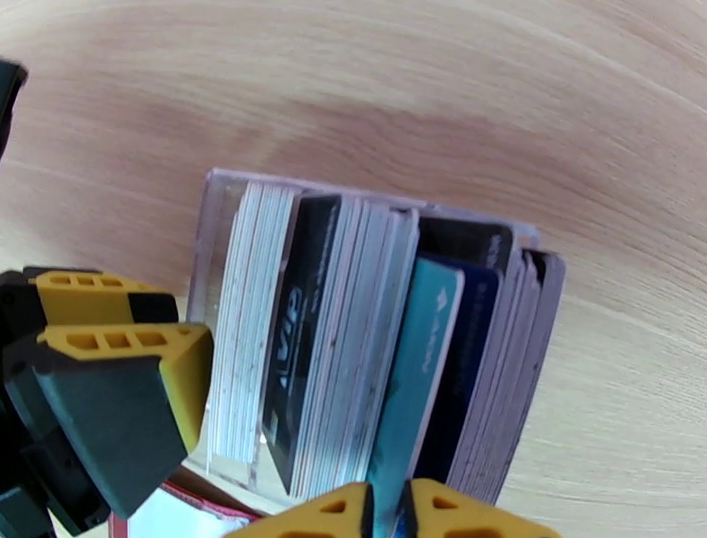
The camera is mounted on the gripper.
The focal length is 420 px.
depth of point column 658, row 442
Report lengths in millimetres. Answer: 156 mm.
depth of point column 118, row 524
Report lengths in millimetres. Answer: 183 mm.
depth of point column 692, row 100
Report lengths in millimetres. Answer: 144 mm.
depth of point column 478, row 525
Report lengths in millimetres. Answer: 64 mm.
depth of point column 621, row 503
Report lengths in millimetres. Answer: 160 mm.
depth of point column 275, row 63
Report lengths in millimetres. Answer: 168 mm.
